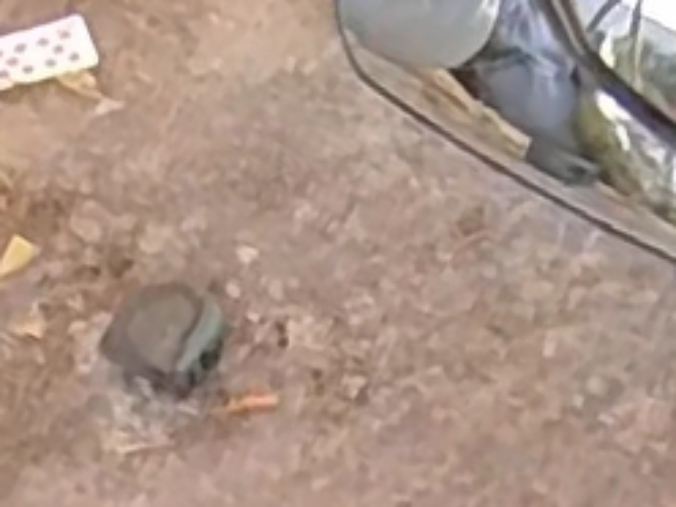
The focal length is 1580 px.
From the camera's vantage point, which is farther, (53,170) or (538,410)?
(53,170)

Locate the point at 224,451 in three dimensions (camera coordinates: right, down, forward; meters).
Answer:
(-0.067, 0.116, 0.931)

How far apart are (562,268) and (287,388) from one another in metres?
0.193

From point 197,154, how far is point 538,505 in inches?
13.96

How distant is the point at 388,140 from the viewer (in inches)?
42.77

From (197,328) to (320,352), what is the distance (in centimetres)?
7.9

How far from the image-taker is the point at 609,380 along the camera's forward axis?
3.107ft

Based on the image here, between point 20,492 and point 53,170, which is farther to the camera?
point 53,170

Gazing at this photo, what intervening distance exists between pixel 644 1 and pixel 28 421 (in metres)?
0.783

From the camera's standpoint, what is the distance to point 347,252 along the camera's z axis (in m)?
1.031

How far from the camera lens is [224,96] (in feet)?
3.667

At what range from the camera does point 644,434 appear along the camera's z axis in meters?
0.922

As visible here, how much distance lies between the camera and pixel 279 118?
1103 mm

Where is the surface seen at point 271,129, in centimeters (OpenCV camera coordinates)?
(-4.7, -8.6, 109.7)

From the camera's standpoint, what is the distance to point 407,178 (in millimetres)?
1063

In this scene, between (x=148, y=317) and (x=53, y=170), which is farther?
(x=53, y=170)

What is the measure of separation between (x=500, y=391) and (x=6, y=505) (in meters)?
0.298

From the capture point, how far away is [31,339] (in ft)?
3.266

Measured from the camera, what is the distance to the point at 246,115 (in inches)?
43.56

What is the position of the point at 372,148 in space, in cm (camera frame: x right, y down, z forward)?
(2.3, -7.2, 108.2)

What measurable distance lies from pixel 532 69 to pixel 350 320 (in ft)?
1.948
